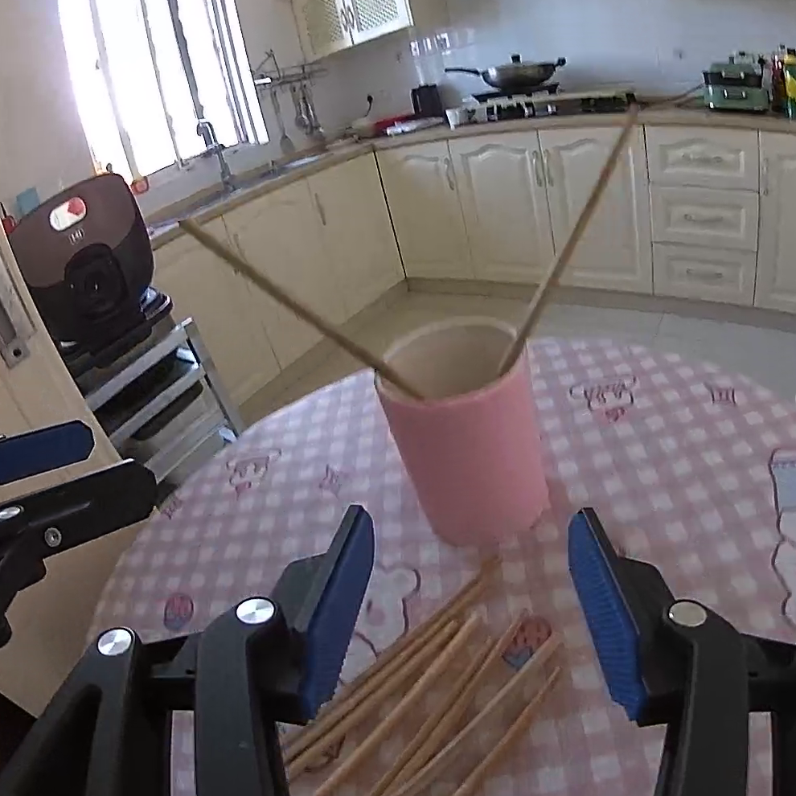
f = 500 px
Q: Suppose the wok doesn't move. Would the pink cup have to travel farther from the camera or closer to the camera to reach it? Format: JSON
A: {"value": "farther"}
Q: Please say whether the pink cup is narrow enough for gripper fingers that open to 2.9 centimetres. Format: JSON
A: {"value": false}
Q: In the image, is the wok up or down from the pink cup? Format: JSON
A: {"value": "up"}
